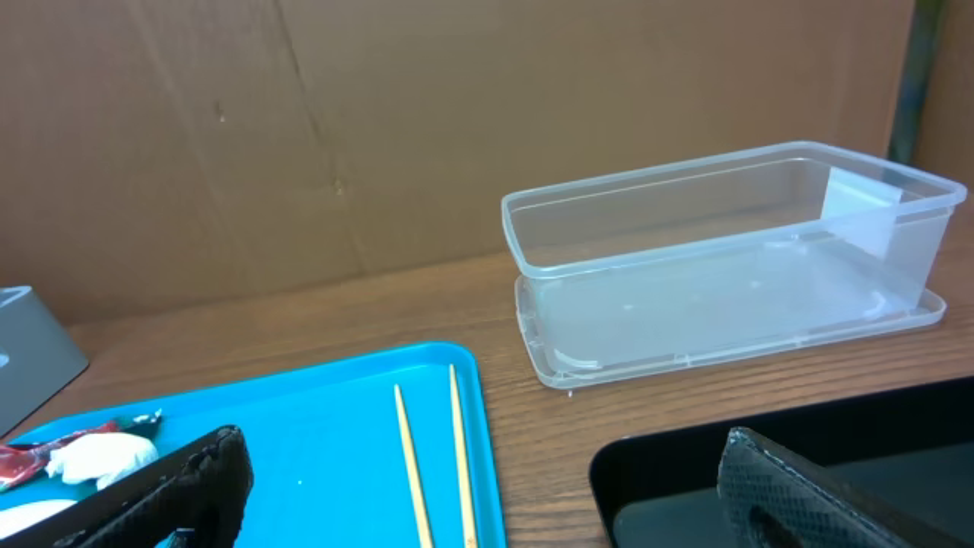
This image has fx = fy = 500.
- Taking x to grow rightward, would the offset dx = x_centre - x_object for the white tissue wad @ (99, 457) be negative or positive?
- Positive.
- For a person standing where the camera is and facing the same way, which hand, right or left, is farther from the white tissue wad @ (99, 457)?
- Right.
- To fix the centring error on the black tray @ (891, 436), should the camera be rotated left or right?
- Right.
